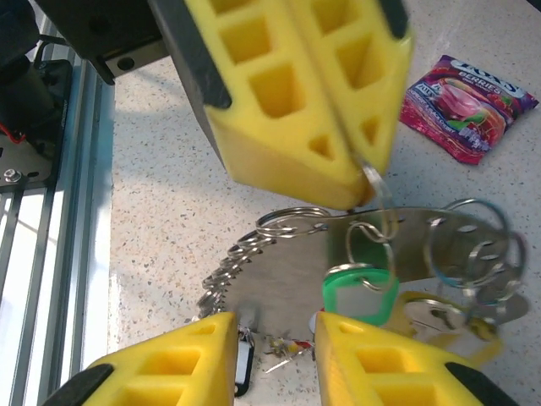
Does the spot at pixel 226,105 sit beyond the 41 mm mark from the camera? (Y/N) Y
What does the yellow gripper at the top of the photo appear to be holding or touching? A thin metal ring
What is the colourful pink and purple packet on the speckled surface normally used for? It is normally used to contain and protect a small packaged product.
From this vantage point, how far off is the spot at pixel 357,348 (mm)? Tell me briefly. The z-distance from the camera to the spot at pixel 357,348 is 70 mm.
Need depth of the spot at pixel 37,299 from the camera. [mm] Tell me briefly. Measured from the camera, the spot at pixel 37,299 is 271 mm away.
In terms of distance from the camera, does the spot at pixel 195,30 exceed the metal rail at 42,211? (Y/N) N
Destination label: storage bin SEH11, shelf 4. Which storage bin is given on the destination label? Storage bin SEH11
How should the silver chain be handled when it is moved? Lift it slowly to avoid tangling
